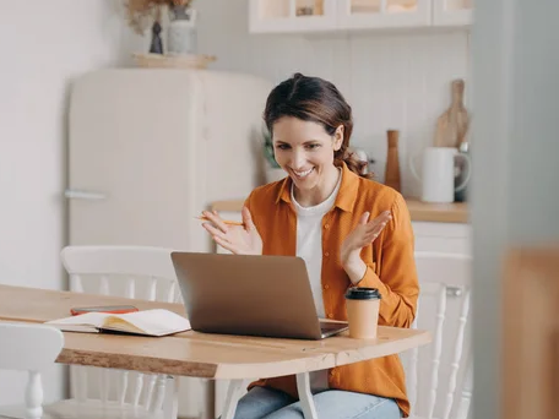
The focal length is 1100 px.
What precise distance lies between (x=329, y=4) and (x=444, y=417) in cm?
188

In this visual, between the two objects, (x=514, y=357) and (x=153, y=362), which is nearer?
(x=514, y=357)

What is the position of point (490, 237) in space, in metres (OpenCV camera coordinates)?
(0.11, 0.01, 0.55)

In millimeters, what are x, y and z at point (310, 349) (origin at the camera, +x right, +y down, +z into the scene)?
(56, 251, 1968)

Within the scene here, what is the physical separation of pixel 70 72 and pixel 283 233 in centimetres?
217

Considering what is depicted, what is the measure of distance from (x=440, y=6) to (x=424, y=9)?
0.19ft

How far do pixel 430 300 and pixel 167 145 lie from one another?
1171 millimetres

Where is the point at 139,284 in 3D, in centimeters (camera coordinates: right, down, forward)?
(-54, 29, 421)

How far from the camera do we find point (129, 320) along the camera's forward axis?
2148mm

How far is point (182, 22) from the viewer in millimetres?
4417

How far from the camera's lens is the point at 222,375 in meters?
1.79

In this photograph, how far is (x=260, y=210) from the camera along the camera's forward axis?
101 inches

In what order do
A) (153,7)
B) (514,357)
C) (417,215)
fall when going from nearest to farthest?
(514,357), (417,215), (153,7)

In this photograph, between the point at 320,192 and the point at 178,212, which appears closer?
the point at 320,192

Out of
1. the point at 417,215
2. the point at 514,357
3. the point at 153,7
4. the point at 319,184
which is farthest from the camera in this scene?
the point at 153,7

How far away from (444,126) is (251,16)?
0.84m

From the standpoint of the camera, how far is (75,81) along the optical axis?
174 inches

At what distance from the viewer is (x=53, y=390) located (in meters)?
4.43

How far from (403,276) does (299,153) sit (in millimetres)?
361

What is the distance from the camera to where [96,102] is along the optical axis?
4.26 meters

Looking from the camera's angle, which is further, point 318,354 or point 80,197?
point 80,197

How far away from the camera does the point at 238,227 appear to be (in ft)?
7.99

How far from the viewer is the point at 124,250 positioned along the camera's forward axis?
9.66 ft
